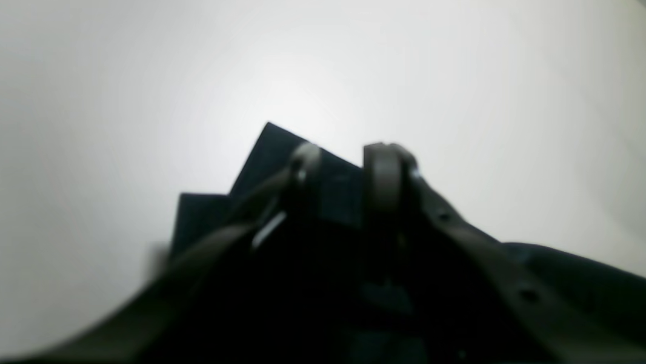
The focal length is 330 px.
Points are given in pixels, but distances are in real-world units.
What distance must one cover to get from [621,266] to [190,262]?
10.30 inches

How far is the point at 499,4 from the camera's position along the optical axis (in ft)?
0.922

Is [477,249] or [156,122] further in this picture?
[156,122]

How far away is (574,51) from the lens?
29.9cm

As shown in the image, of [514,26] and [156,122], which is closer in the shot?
[156,122]

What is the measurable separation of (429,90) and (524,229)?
0.331 ft

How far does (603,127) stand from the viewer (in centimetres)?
26.2

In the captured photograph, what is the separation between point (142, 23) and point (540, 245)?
235mm

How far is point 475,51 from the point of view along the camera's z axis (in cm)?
23.8

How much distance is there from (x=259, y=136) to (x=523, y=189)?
16.2 cm

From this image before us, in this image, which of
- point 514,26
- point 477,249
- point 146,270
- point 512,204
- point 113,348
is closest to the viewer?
point 113,348

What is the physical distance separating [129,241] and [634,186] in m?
0.341

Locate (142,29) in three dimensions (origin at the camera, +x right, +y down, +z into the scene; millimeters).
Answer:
(-79, -67, 153)

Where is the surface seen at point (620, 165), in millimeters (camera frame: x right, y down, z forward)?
(242, -14, 248)

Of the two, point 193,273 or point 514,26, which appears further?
point 514,26

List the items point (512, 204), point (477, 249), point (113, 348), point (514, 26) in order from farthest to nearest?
point (514, 26)
point (512, 204)
point (477, 249)
point (113, 348)

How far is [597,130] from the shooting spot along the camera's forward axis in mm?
256

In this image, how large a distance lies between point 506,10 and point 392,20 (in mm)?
142

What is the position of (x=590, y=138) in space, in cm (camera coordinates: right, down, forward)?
(21.5, -3.5, 24.8)

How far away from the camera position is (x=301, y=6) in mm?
193

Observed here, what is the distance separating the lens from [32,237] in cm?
10.9

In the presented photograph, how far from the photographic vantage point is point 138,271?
11.5cm

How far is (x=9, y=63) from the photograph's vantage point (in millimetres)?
129
